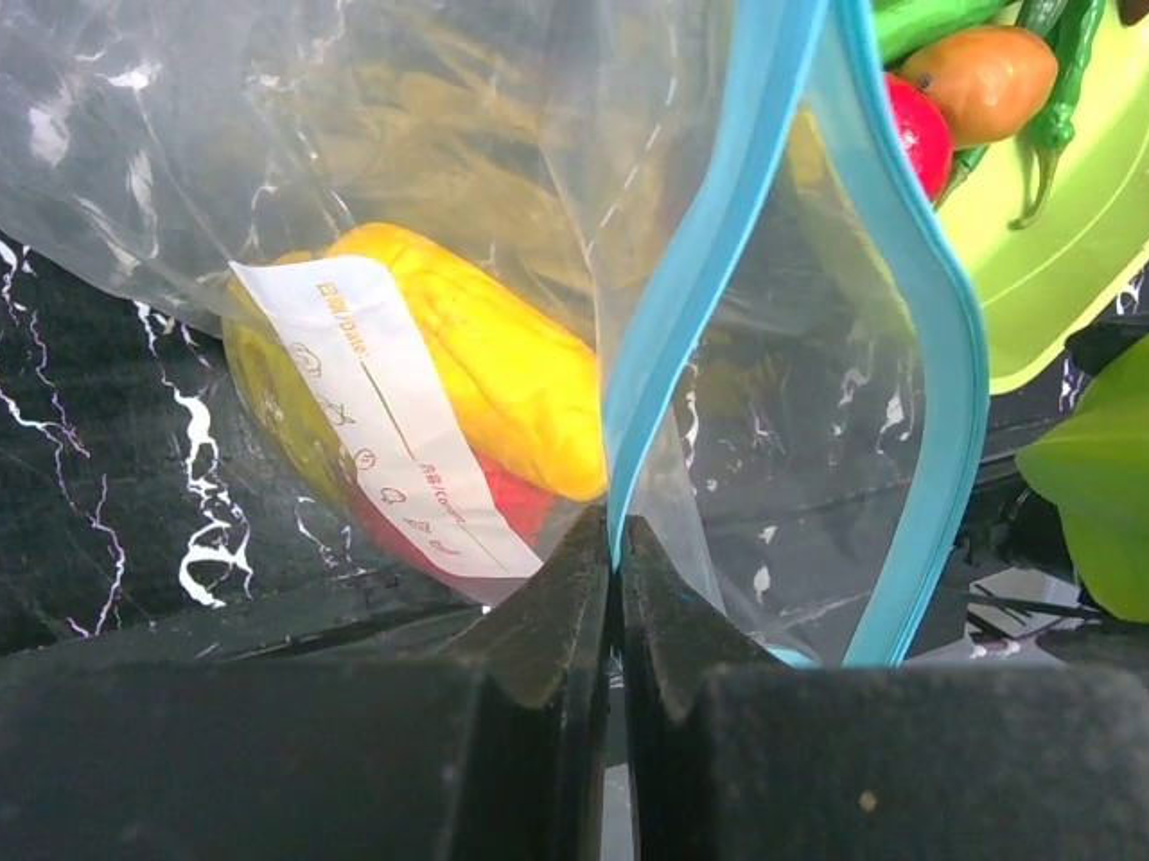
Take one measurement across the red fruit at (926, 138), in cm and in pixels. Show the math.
Physical span ≈ 5.1 cm
Edges: (899, 79), (946, 180)
Span in the image = √((946 − 899)² + (180 − 79)²) = 111 px
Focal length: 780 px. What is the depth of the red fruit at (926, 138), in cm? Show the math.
Distance = focal length × physical span ÷ span in the image = 780 × 5.1 ÷ 111 = 35.8 cm
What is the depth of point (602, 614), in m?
0.102
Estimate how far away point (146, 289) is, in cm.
28.3
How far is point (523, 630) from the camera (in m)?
0.088
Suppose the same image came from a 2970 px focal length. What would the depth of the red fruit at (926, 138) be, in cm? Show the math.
Distance = focal length × physical span ÷ span in the image = 2970 × 5.1 ÷ 111 = 136.5 cm
